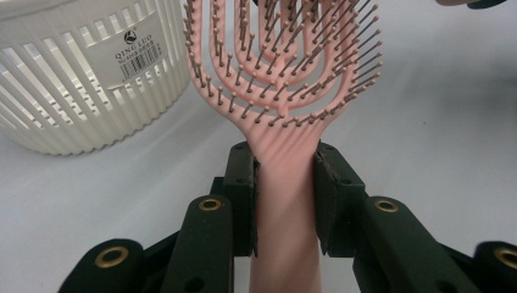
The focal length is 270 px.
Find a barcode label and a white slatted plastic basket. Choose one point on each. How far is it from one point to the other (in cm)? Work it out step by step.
Barcode label: pixel (145, 57), depth ≈ 16.5 cm
White slatted plastic basket: pixel (68, 112), depth ≈ 15.3 cm
Offset in the image plane ≈ 5.3 cm
Depth offset = 16.5 - 15.3 = 1.2 cm
Straight-line distance = sqrt(offset in the image plane^2 + depth offset^2) = sqrt(5.3^2 + 1.2^2) = 5.4 cm
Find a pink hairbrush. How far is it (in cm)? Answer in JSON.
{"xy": [311, 62], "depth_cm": 9.3}
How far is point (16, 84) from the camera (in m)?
0.132
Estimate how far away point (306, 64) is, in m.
0.091
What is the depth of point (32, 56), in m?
0.124
